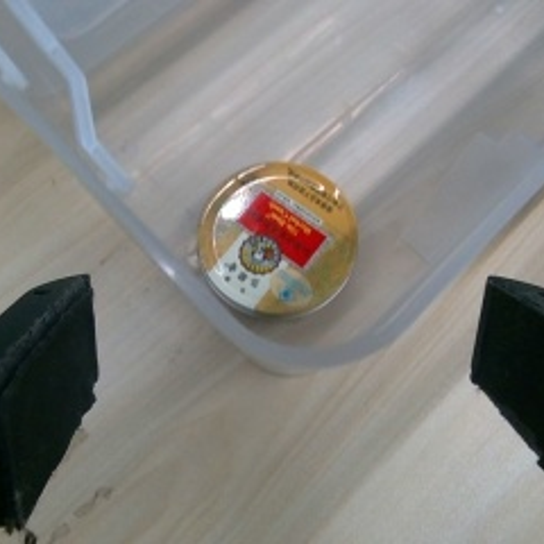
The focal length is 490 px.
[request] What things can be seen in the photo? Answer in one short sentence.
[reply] A round gold tin sits in a clear plastic container on a light wood-look surface, with black gripper fingers at the edges.
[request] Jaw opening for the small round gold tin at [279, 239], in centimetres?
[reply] roughly 6.7 centimetres
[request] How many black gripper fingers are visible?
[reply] Two gripper fingers
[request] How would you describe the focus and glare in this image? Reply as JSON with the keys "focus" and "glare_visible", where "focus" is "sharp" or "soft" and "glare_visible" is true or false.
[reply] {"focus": "soft", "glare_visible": true}
